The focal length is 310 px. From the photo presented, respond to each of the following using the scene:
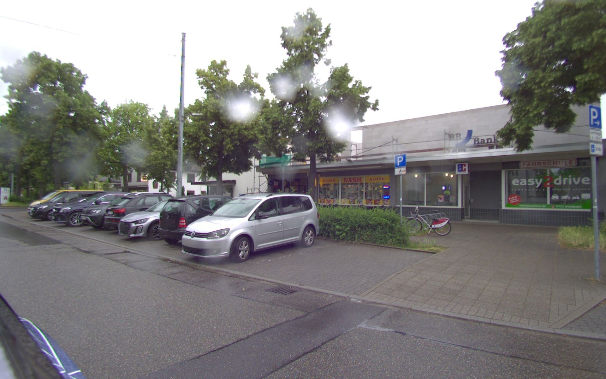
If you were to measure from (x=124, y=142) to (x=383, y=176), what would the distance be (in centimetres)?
2661

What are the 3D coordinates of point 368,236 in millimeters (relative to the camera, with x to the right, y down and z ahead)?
(2300, 1530, 10287)

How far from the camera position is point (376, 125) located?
2154 cm

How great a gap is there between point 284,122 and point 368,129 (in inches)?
331

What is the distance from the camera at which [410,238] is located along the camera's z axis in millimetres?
9928

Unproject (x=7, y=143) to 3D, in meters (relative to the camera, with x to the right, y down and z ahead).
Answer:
(-24.94, -3.77, 27.00)

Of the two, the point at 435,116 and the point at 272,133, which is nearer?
the point at 272,133

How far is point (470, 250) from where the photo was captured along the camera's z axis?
351 inches

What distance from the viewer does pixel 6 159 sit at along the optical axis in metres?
41.0

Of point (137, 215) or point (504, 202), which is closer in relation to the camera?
point (137, 215)

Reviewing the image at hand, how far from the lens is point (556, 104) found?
445 inches

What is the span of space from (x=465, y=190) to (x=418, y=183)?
15.5 ft

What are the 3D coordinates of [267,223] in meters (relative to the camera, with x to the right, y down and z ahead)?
(-0.79, 0.88, 8.18)

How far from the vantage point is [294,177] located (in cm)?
2664

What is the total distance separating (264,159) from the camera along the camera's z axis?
89.5 ft

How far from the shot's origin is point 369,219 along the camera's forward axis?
34.0 ft

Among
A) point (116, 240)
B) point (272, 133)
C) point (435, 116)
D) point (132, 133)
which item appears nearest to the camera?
point (116, 240)

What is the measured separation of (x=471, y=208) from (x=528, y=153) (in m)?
5.11

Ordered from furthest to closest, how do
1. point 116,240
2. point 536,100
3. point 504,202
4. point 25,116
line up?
1. point 25,116
2. point 504,202
3. point 116,240
4. point 536,100

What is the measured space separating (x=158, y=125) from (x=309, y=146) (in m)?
20.7

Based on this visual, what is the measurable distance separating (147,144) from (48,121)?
9305 mm

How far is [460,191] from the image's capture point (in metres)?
18.5

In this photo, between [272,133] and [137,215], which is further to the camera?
[272,133]
